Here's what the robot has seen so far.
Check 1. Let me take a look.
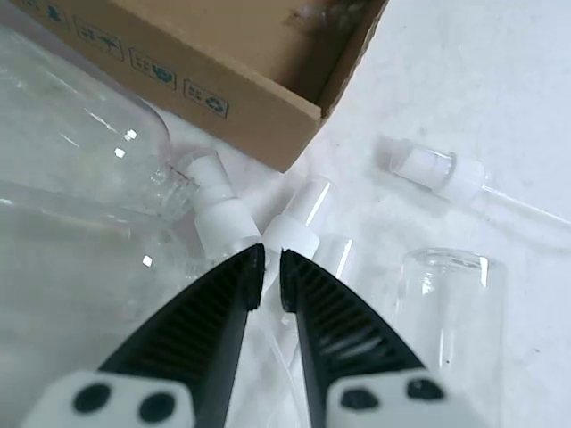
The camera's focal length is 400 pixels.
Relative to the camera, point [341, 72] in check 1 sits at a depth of 160 mm.
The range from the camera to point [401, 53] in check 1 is 221 mm.
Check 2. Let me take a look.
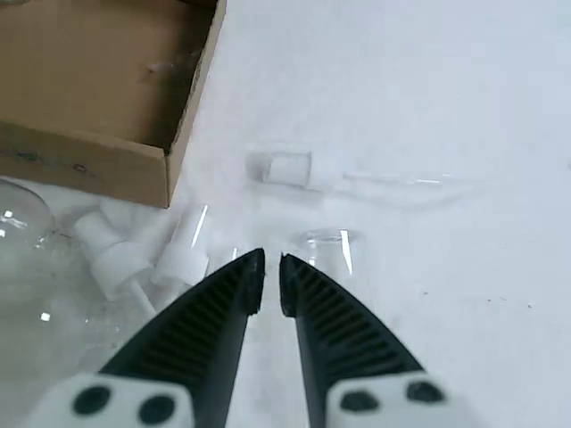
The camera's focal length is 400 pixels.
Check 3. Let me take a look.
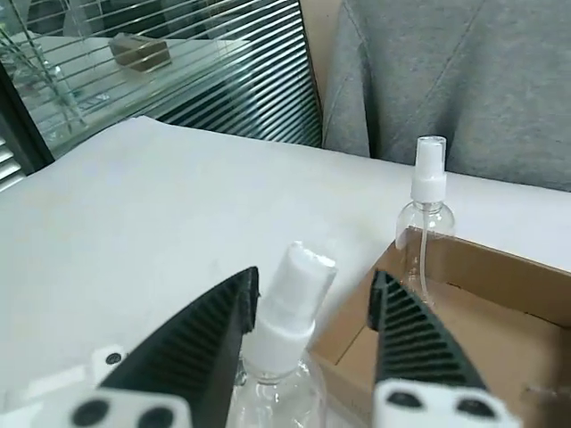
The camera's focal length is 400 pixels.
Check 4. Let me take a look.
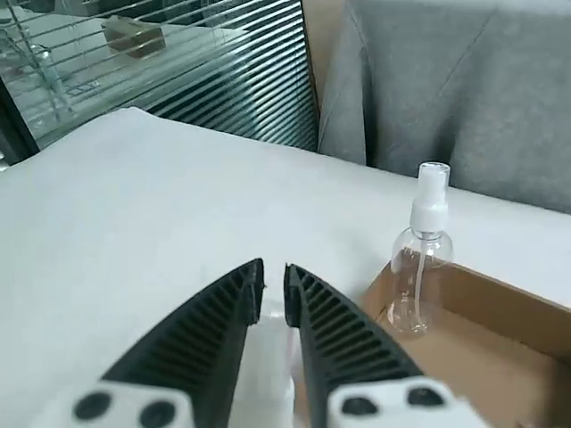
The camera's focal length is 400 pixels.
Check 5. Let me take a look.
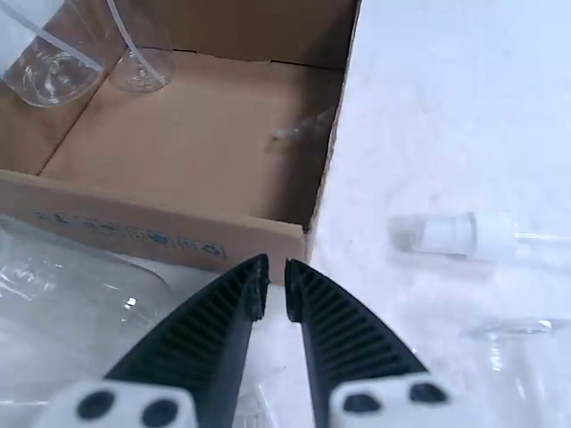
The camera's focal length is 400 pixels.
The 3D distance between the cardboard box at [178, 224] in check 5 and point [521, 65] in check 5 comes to 230 mm.
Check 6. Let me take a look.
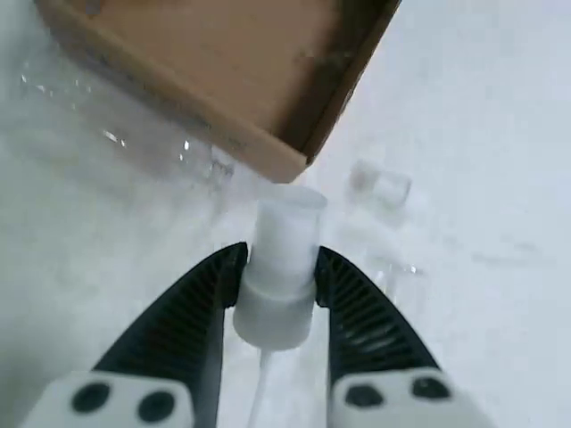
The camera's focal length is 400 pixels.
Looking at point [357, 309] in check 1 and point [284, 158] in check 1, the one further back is point [284, 158] in check 1.
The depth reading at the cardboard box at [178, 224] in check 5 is 143 mm.
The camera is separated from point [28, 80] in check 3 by 603 mm.
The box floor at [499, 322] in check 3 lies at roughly 312 mm from the camera.
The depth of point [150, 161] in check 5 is 213 mm.
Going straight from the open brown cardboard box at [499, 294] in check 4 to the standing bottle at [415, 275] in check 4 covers 66 mm.
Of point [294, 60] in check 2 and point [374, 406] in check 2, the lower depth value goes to point [374, 406] in check 2.
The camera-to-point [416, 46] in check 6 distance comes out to 289 mm.
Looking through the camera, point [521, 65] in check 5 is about 248 mm away.
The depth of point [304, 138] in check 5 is 219 mm.
